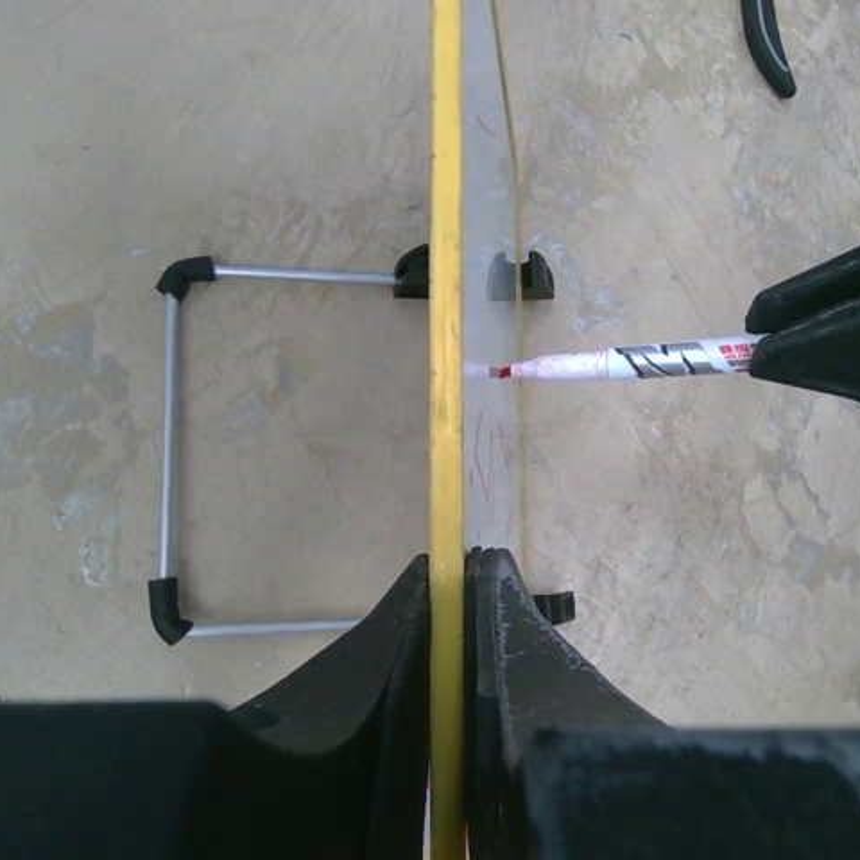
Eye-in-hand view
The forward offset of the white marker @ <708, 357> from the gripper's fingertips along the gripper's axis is 7.8 centimeters.
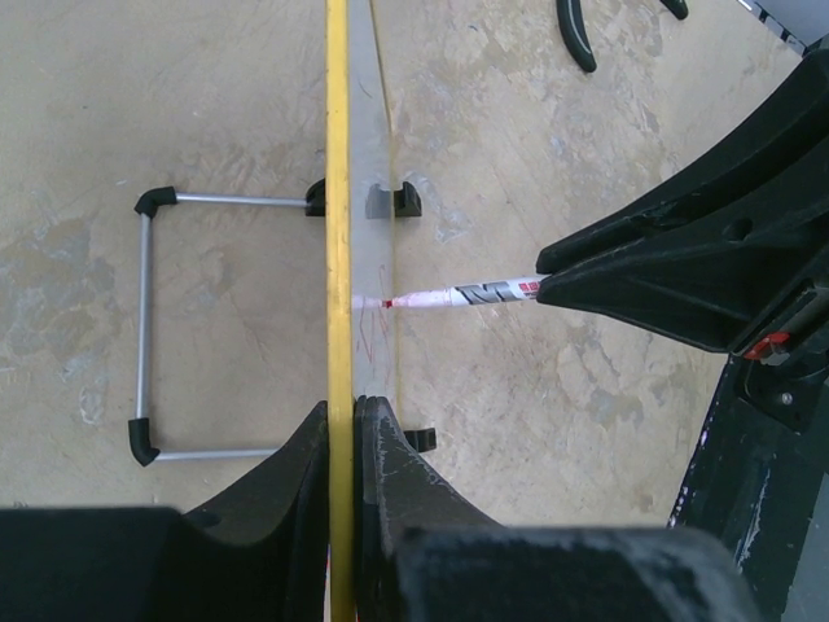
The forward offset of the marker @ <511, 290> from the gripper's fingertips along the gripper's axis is 9.4 centimeters.
